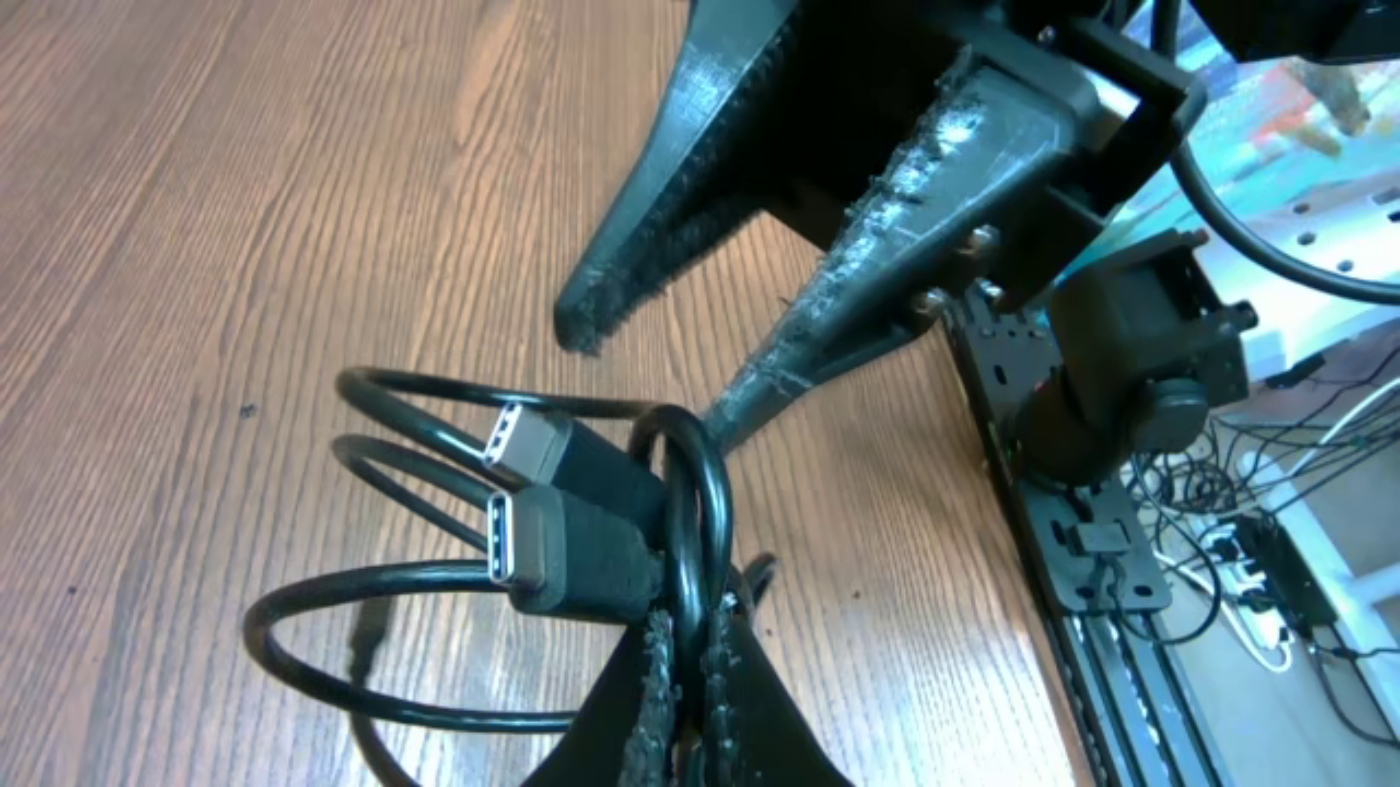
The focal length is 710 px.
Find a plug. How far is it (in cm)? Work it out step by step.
Position in the image: (572, 560)
Edges: (564, 618), (579, 498)
Size in pixels = √((579 - 564)² + (618 - 498)²) = 121 px
Real size ≈ 1.6 cm
Distance = focal length × real size / size in pixels = 710 × 1.6 / 121 = 9.4 cm
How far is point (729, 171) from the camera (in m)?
0.146
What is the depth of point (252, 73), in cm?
58.6
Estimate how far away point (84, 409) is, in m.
0.401
